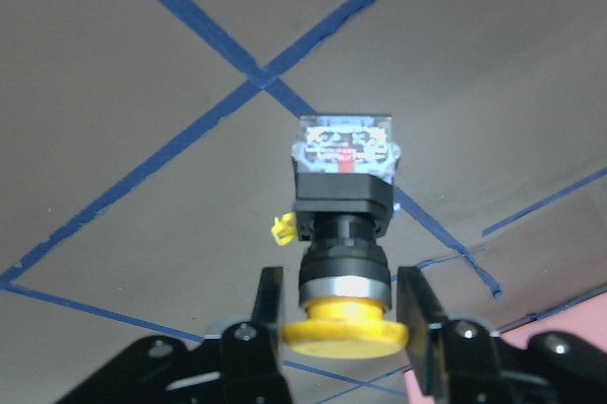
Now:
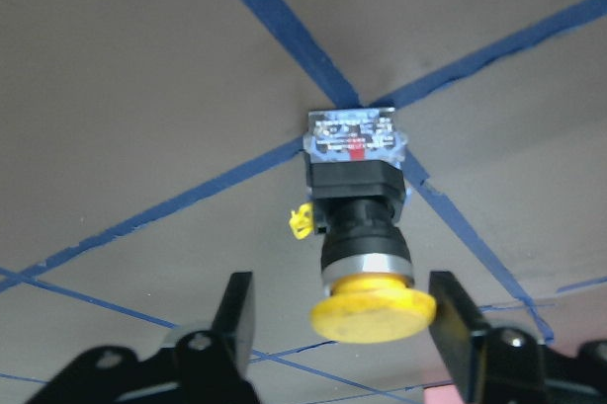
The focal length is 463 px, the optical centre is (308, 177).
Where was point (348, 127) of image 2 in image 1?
moved
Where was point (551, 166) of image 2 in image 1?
[427, 105]
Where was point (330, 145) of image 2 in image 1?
moved
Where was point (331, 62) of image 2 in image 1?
[227, 32]
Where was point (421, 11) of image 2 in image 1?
out of view
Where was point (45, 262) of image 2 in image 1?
[21, 262]
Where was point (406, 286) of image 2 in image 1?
moved
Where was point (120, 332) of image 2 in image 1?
[99, 340]
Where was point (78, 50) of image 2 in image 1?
[30, 45]
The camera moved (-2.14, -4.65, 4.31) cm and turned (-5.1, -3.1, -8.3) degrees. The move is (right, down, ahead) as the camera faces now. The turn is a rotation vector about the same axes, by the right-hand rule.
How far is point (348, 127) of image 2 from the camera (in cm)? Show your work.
Same point in image 1: it moved, so can't triangulate
Estimated depth ≈ 16.2 cm
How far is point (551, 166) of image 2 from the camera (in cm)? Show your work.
Same point in image 1: (427, 105)
Lens distortion: small
With the camera's turn undone = (427, 105) rotated by (5.1, 3.1, 8.3) degrees = (469, 81)
Shift in y = 81 − 166 = -85 px
Pixels from centre = 81 − 177 = -96 px
Depth = (focal length × move down − pixels from centre × move ahead) ÷ shift = (463 × (-4.65) − (-96) × 4.31) ÷ (-85) = (-2152.95 − (-413.76)) ÷ (-85) = -1739.19 ÷ (-85) = 20.5 cm
